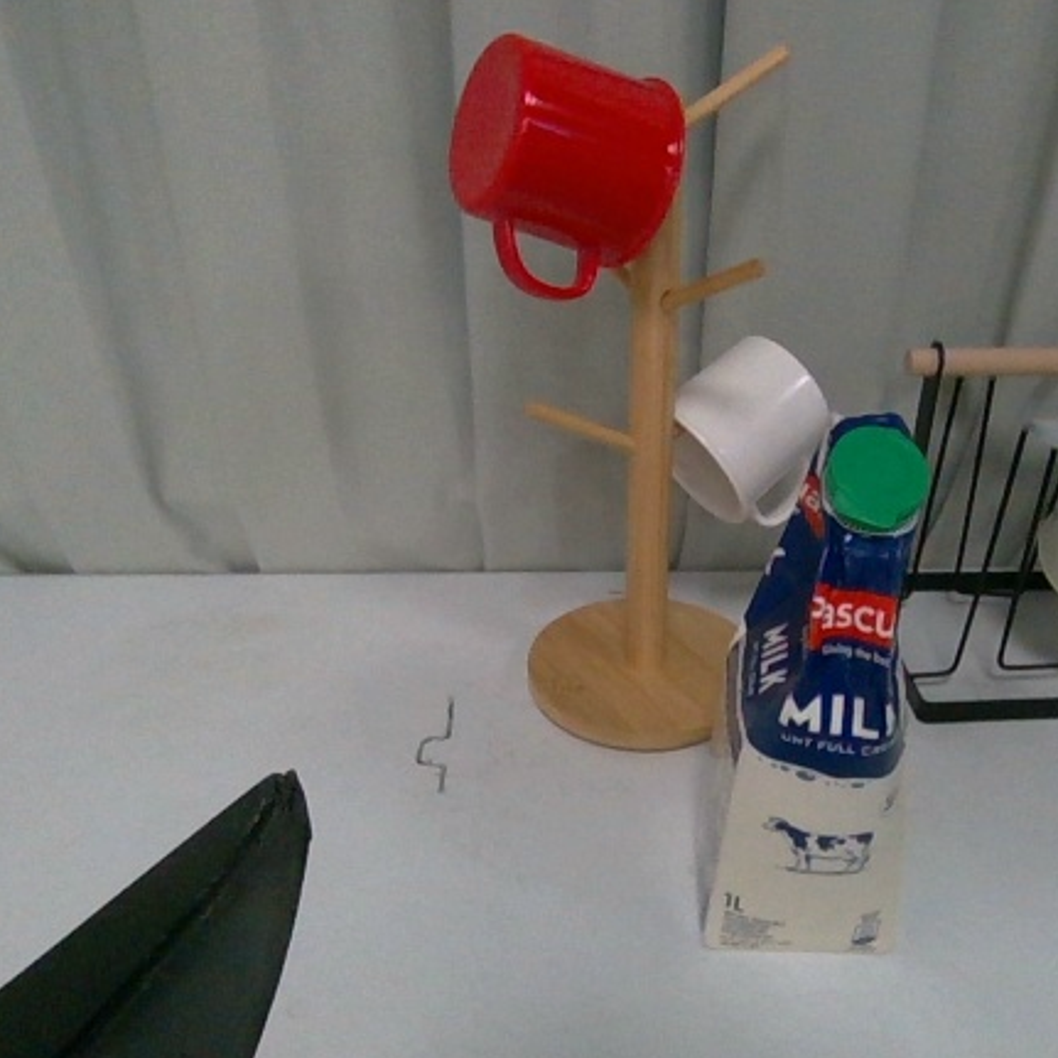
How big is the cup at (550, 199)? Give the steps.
Physical span ≈ 8.5 cm
Opposite edges: (522, 289), (593, 64)
Span in pixels = √((593 - 522)² + (289 - 64)²) = 236 px
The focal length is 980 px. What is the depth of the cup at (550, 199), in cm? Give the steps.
Depth = focal length × physical span / span in pixels = 980 × 8.5 / 236 = 35.3 cm
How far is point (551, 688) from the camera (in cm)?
51.0
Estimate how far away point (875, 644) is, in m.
0.30
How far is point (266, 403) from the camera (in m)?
0.54
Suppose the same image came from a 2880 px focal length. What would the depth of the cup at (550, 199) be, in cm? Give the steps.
Depth = focal length × physical span / span in pixels = 2880 × 8.5 / 236 = 103.7 cm
